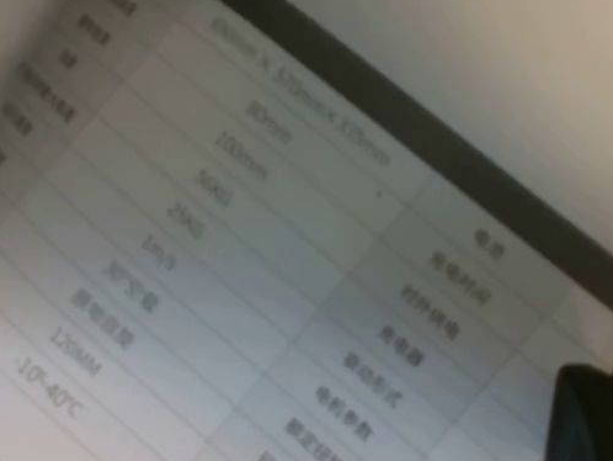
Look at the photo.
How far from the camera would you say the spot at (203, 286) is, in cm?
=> About 13.8 cm.
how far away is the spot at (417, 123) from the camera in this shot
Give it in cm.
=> Approximately 13.6 cm.
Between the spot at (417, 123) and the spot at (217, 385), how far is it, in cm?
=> The distance is about 6.0 cm.
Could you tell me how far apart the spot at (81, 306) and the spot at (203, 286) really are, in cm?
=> About 2.4 cm apart.
